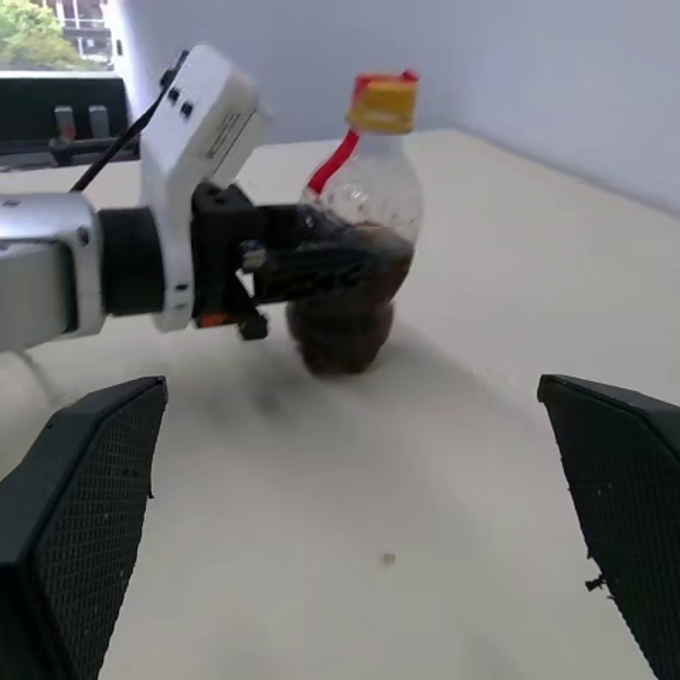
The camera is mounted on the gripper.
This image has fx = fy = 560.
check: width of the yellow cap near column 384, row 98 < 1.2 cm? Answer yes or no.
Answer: No.
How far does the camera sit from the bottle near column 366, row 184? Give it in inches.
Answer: Somewhere near 10.5 in.
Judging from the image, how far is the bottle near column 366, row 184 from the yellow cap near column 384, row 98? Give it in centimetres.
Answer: ~3.9 cm
